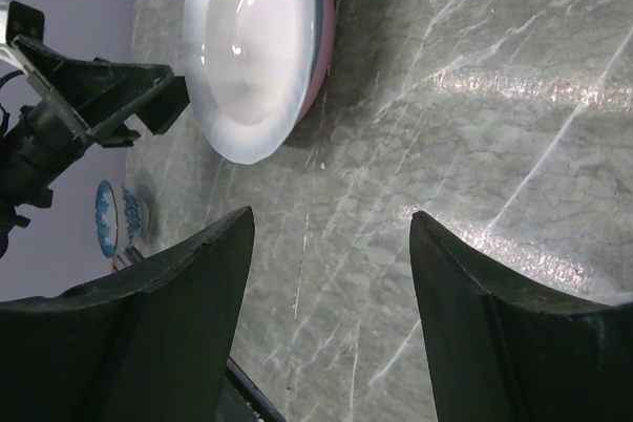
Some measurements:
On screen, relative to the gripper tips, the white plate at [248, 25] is higher.
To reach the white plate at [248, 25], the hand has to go left.
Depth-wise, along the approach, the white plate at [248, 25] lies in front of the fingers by 26 cm.
